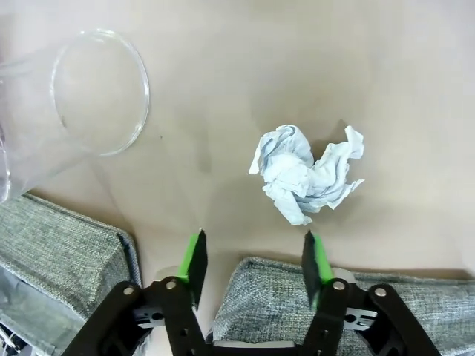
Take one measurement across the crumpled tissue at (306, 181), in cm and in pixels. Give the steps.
True size ≈ 5.2 cm
Opposite edges: (306, 224), (307, 139)
Apparent size = √((307 - 306)² + (224 - 139)²) = 85 px
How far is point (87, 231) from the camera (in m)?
0.19
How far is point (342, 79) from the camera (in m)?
0.14
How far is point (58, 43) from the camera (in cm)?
13.5
